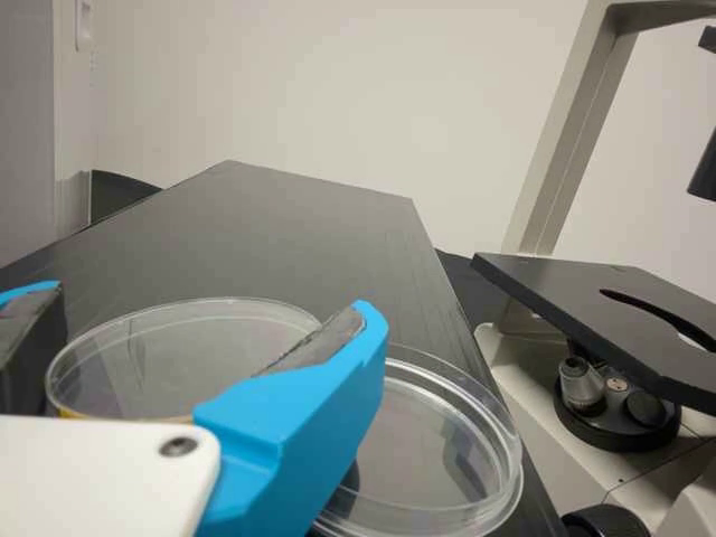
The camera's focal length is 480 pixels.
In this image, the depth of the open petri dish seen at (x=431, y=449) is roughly eighteen centimetres.
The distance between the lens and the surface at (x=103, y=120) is one hundred seven centimetres.
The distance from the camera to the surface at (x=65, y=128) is forty-six centimetres.
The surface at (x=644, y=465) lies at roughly thirty-one centimetres from the camera.
